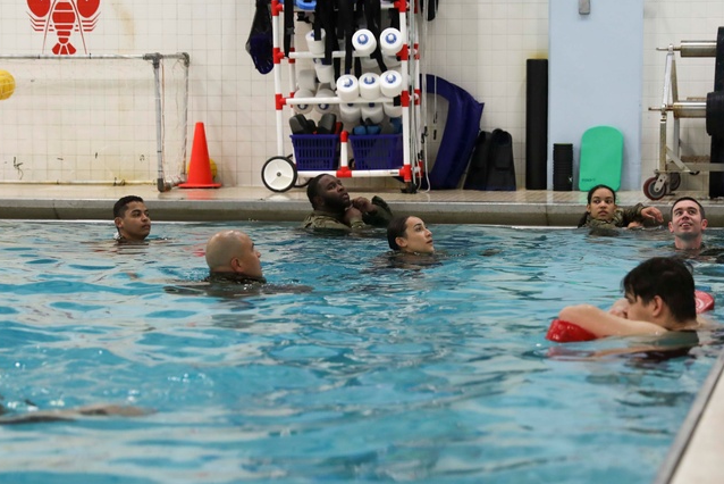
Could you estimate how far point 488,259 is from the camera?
6.76m

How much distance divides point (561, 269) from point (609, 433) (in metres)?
3.42

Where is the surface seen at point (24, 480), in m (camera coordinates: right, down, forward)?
(-0.76, 0.54, 2.77)

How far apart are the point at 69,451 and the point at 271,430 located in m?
0.51

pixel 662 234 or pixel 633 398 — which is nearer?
pixel 633 398

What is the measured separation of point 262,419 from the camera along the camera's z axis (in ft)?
10.8

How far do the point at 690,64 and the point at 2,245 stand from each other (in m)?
6.10

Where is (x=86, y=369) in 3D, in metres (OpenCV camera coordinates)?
(-0.90, 0.42, 4.01)

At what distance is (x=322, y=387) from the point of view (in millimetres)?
3673

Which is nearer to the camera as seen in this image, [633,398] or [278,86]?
[633,398]

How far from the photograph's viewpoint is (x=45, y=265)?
664 cm

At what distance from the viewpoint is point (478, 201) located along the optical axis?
29.8ft

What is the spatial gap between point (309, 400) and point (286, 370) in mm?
419

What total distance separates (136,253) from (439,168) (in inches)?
169

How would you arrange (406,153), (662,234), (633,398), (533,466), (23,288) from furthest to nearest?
(406,153) > (662,234) > (23,288) > (633,398) > (533,466)

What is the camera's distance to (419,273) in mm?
6158

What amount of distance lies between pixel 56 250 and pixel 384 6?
369 centimetres

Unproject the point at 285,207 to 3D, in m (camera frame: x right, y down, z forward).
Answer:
(-0.56, -0.26, 8.93)

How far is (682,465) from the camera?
7.23ft

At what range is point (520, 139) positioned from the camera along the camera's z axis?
10.9m

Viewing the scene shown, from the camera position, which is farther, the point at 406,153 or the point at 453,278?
the point at 406,153

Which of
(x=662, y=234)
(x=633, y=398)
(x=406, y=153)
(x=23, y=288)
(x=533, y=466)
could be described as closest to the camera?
(x=533, y=466)

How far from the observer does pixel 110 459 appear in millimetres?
2922
